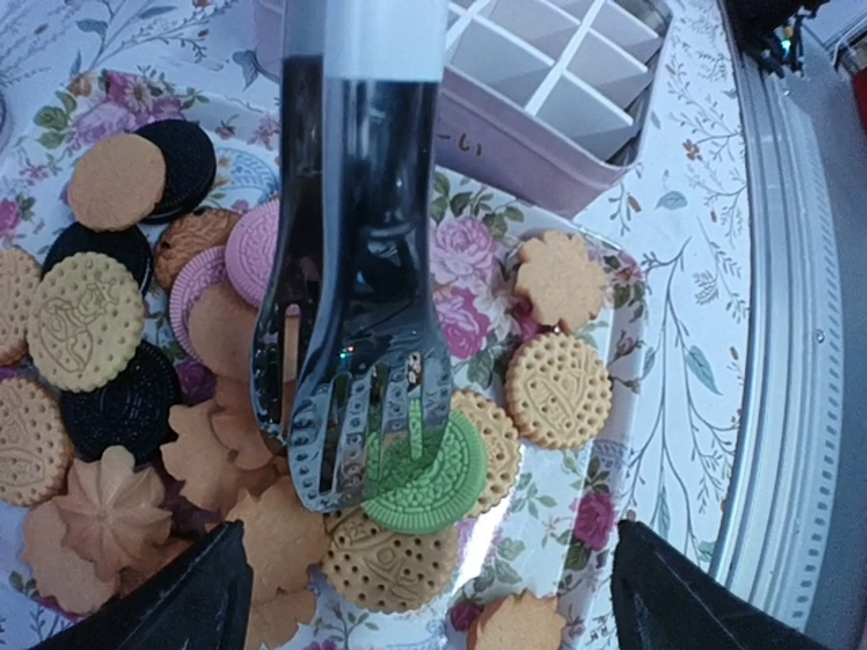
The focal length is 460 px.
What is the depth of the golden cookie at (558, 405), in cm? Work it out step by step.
Physical size ≈ 4.5 cm
Opposite edges: (558, 335), (558, 448)
Size in pixels = 448 − 335 = 113 px
Depth = focal length × physical size ÷ size in pixels = 460 × 4.5 ÷ 113 = 18.3 cm
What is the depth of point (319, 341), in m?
0.079
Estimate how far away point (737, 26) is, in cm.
35.2
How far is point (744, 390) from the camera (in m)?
0.222
